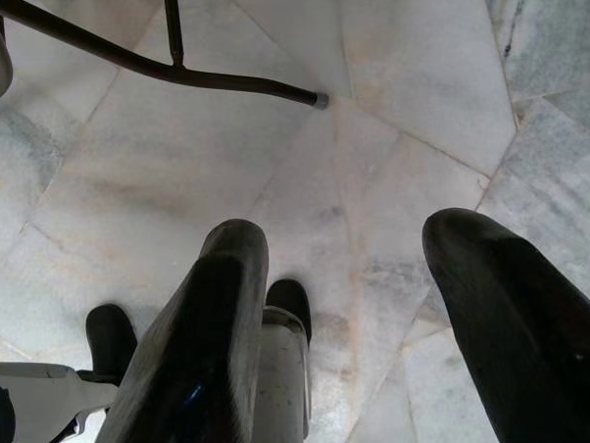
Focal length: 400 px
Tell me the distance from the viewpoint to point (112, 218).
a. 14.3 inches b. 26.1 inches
b
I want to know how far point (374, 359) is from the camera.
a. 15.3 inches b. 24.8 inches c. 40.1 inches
b
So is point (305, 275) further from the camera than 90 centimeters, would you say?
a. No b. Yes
a
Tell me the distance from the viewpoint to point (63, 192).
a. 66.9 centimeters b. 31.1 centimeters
a
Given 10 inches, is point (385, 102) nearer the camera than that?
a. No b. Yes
a
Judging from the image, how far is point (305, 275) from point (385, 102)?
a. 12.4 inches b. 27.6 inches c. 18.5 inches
a
